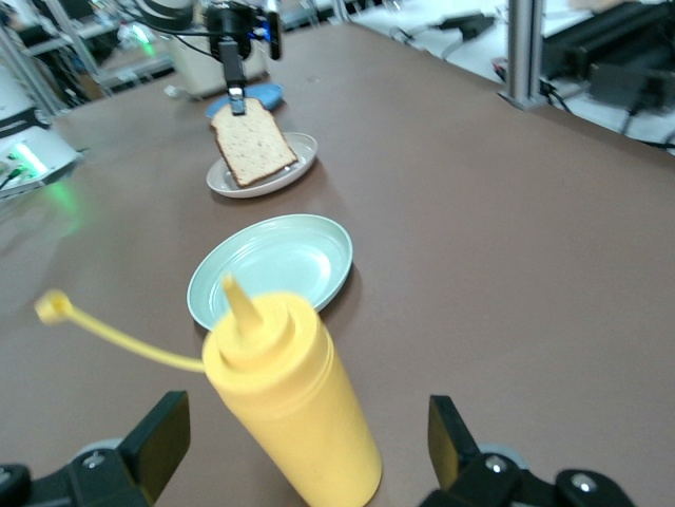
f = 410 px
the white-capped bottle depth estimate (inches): not in frame
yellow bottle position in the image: (291, 390)
